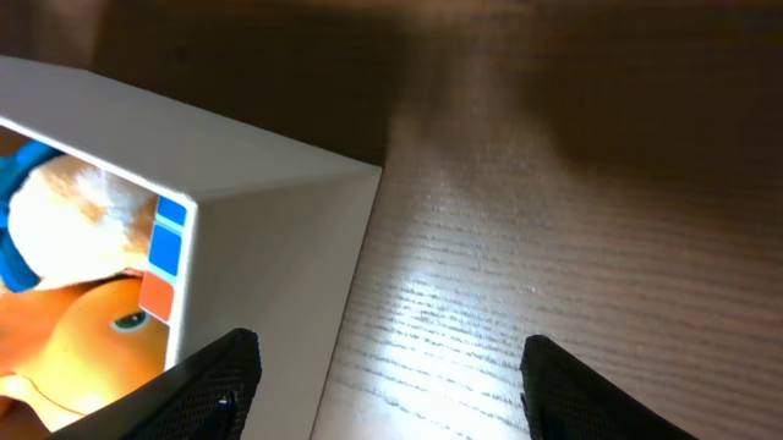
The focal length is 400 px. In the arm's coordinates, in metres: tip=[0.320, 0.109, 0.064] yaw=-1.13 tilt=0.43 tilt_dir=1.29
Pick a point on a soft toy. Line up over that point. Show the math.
Soft toy: pixel (82, 350)
Where the gripper would land: (448, 276)
Gap right in the image ≈ -0.122 m
Gap up in the image ≈ -0.022 m
Image right, in the arm's axes = (cos(yaw), sin(yaw)) = (cos(-1.13), sin(-1.13)) = (0.427, -0.904)
Image up, in the arm's axes = (-sin(yaw), cos(yaw)) = (0.904, 0.427)
Move = gap right · image right + gap up · image up = -0.122 · (0.427, -0.904) + (-0.022) · (0.904, 0.427) = (-0.072, 0.101) m
Goal = tip + move = (0.320, 0.109) + (-0.072, 0.101) = (0.248, 0.210) m
Length of the move = √((-0.072)² + 0.101²) = 0.124 m
Lined up to begin with (within 0.02 m)? 0.124 ≥ 0.02, so no
